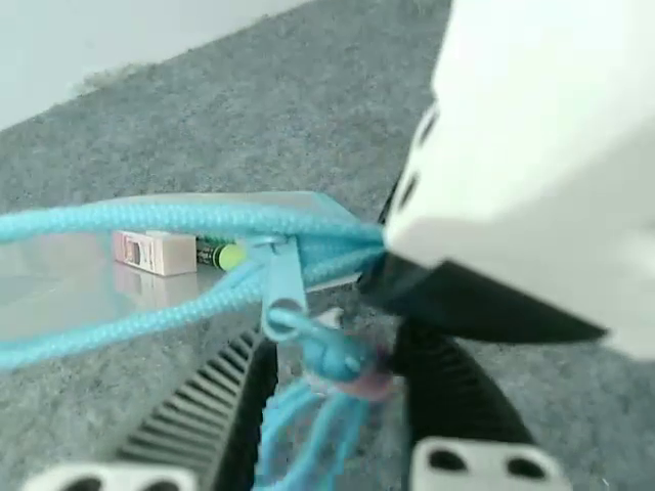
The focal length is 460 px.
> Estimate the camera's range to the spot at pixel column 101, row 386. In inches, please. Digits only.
9.0
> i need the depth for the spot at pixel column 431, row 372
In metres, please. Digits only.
0.101
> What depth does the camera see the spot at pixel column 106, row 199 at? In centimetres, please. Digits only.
29.4
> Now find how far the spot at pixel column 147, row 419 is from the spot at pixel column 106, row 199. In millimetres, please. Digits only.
243
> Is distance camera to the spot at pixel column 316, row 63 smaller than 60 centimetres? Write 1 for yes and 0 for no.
1
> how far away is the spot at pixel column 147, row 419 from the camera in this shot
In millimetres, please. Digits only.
84
